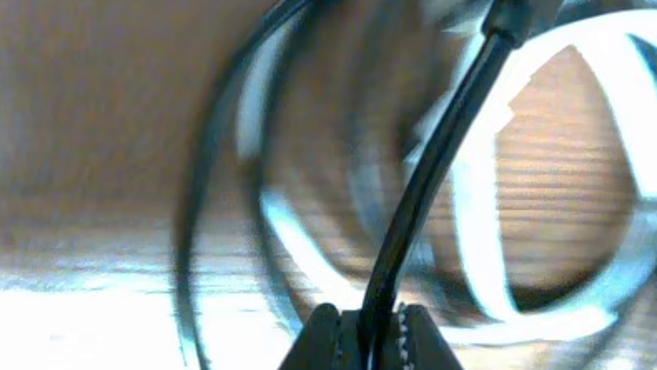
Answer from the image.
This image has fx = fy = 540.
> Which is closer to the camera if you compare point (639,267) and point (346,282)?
Point (346,282)
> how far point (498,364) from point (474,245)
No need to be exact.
41 mm
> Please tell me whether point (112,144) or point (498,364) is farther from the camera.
Point (498,364)
